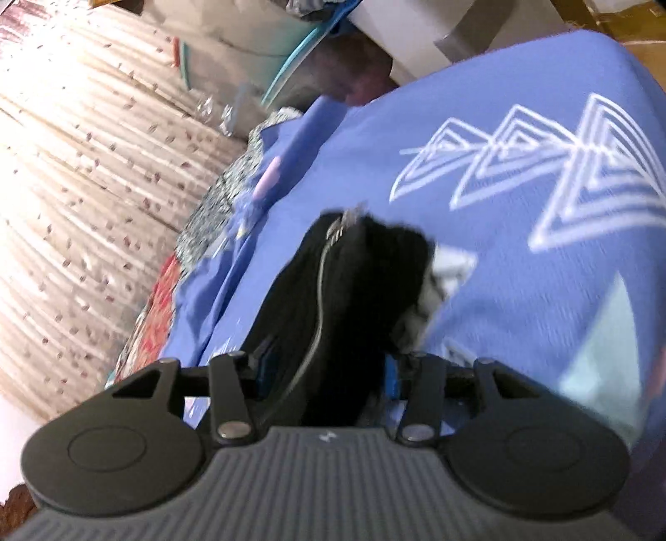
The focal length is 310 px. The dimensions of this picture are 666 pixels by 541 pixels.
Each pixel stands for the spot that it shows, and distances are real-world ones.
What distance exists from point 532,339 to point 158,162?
1481mm

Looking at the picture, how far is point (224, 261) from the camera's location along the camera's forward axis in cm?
59.5

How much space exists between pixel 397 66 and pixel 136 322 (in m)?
1.37

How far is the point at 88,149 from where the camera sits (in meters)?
1.04

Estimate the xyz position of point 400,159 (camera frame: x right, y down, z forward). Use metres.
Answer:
(0.069, -0.100, 0.269)

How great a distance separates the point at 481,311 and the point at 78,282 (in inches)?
62.55

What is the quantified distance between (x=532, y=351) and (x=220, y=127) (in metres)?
1.44

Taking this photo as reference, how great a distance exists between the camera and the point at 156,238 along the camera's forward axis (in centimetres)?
127.9

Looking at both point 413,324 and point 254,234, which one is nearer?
point 413,324

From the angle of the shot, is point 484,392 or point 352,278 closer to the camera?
point 484,392

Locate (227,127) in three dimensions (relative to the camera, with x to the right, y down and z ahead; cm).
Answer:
(-43.3, -62.5, 123.6)

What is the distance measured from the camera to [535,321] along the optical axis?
0.11 meters

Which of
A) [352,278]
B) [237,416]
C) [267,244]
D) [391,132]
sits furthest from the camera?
[267,244]

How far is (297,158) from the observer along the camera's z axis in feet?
1.74

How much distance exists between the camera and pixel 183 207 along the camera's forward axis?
130.8cm

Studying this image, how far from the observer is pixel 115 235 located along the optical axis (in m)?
1.19

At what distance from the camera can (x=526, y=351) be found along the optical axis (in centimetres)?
10.3

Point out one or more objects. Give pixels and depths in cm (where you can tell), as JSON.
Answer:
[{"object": "pants", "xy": [341, 291], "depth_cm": 13.4}, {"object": "curtain", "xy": [62, 145]}]
